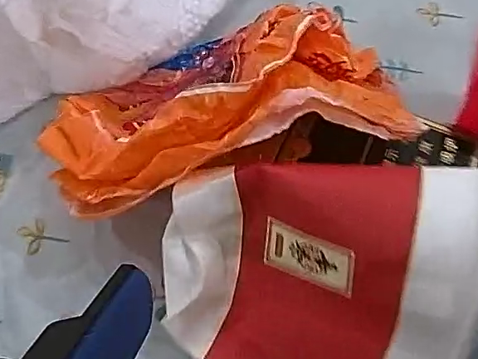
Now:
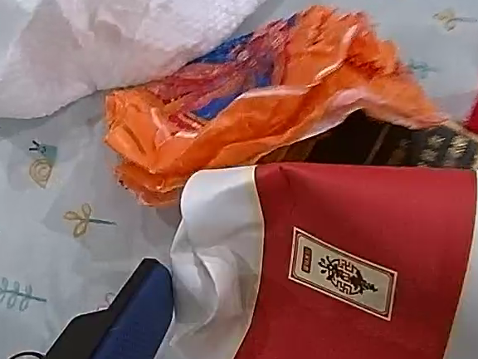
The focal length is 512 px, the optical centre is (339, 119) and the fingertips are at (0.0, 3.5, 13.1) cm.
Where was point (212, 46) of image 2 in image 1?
[176, 52]
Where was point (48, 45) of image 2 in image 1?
[0, 49]
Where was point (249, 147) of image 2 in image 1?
[185, 153]
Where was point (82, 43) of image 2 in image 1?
[34, 51]
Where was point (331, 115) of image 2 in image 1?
[277, 117]
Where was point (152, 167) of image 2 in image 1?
[83, 173]
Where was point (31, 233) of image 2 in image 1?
out of view
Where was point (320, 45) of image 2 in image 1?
[271, 38]
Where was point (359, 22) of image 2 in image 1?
[322, 15]
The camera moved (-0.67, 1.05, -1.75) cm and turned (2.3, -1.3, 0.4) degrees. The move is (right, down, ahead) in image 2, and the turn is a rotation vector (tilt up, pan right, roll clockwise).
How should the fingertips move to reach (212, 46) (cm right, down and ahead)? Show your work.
In image 1: (176, 52)
Lens distortion: too large to triangulate
Estimated depth ≈ 20.9 cm
Right of the camera = (x − centre x) × depth ÷ focal length = (212 − 339) × 20.9 ÷ 512 = -5.2 cm
Down from the camera = (y − centre y) × depth ÷ focal length = (46 − 119) × 20.9 ÷ 512 = -3.0 cm
From the fingertips = (right, down, depth) − fingertips = (-5.2, -3.0, 20.9) − (0.0, 3.5, 13.1) = (-5.2, -6.5, 7.8) cm
Would the fingertips close on that exact spot? no
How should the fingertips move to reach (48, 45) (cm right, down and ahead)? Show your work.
In image 1: (0, 49)
Lens distortion: too large to triangulate
Estimated depth ≈ 17.5 cm
Right of the camera ≈ -11.3 cm
Down from the camera ≈ -2.9 cm
From the fingertips = (right, down, depth) − fingertips = (-11.3, -2.9, 17.5) − (0.0, 3.5, 13.1) = (-11.3, -6.4, 4.4) cm
Would the fingertips close on that exact spot? no
